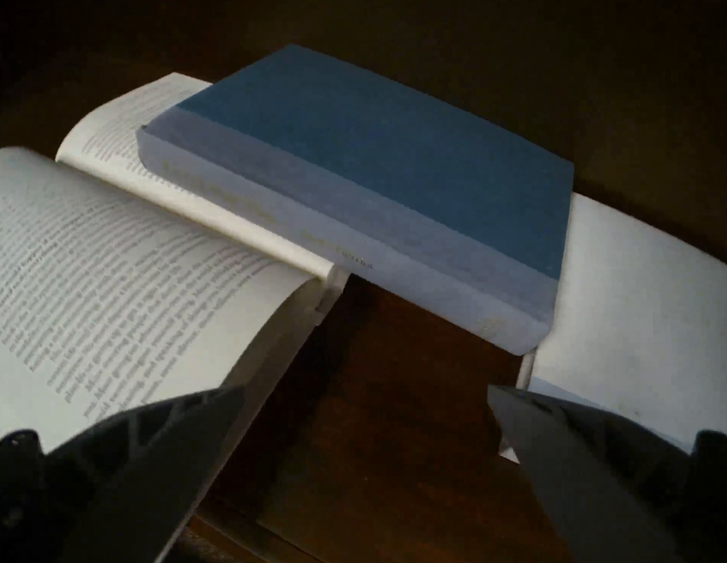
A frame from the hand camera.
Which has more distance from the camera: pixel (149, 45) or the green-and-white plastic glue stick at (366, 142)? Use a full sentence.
This image doesn't seem to have a green-and-white plastic glue stick in it.
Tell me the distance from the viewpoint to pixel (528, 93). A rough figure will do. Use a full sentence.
The camera is separated from pixel (528, 93) by 239 mm.
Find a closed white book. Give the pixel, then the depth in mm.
(665, 317), 201 mm
